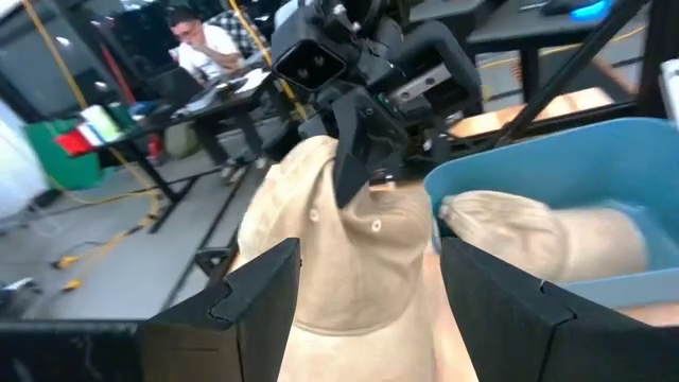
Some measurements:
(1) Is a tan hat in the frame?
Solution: yes
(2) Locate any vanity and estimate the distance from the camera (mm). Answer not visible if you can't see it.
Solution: not visible
